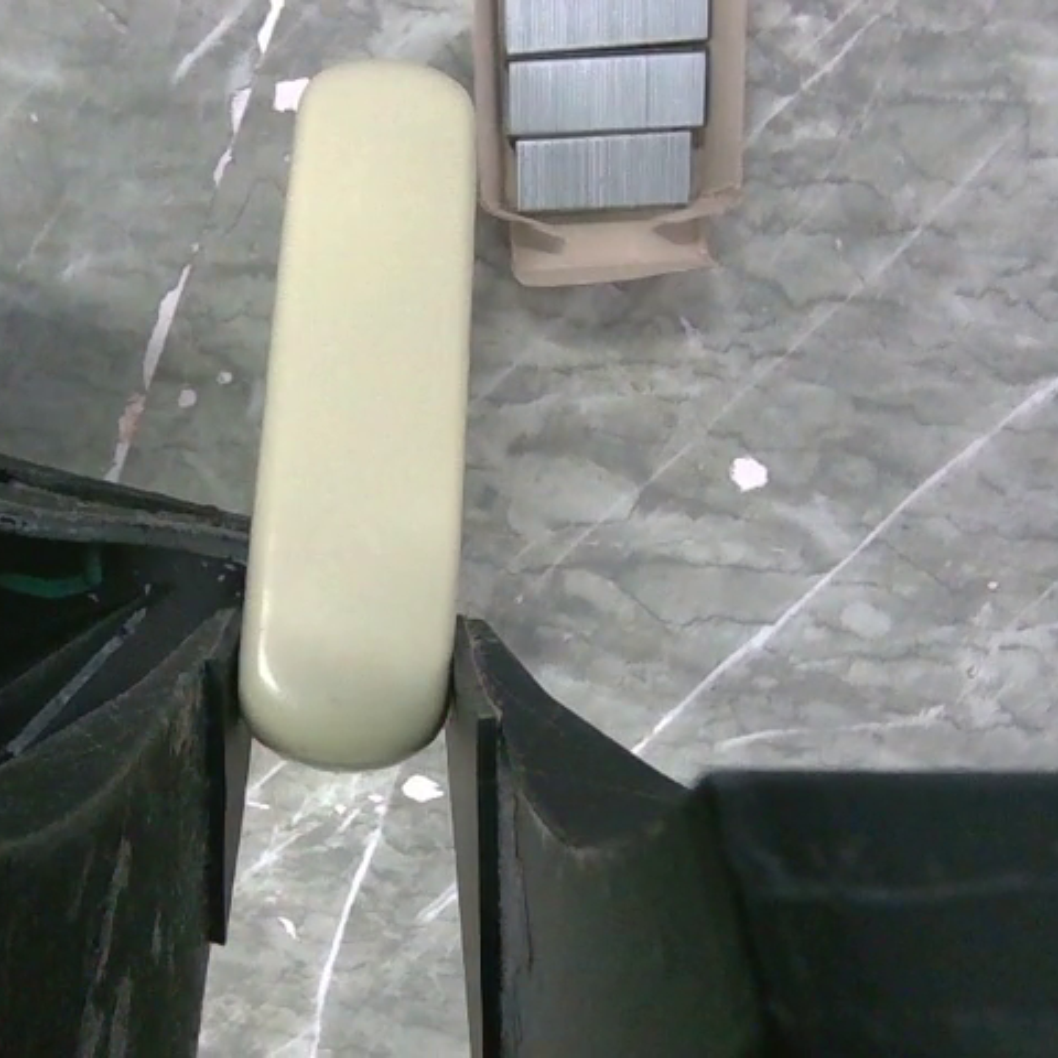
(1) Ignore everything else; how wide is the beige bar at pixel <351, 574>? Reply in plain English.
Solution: roughly 2.7 cm
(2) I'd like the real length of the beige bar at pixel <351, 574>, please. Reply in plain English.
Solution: It's about 10.0 cm long.
